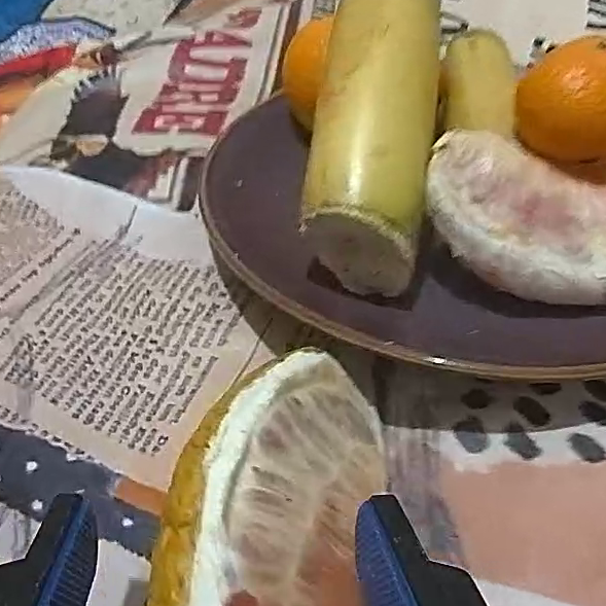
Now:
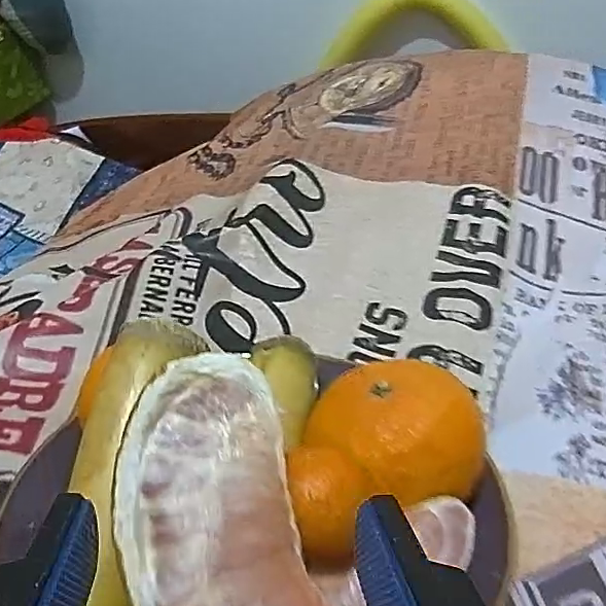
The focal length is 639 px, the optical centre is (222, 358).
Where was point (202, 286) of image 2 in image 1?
hidden
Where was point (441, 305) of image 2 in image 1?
hidden
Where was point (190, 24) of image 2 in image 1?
out of view
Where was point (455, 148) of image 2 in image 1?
out of view
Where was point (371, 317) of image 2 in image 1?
[539, 50]
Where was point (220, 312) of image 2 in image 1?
hidden
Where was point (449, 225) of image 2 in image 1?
out of view
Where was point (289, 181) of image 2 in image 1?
out of view
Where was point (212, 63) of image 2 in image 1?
out of view
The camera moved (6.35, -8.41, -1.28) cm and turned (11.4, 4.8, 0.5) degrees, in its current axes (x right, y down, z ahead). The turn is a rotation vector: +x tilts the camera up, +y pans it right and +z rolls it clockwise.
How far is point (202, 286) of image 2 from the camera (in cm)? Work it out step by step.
Same point in image 1: hidden, so can't triangulate
Depth by eye ≈ 37.0 cm
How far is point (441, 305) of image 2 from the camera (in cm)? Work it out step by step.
Same point in image 1: hidden, so can't triangulate
Depth by eye ≈ 33.3 cm
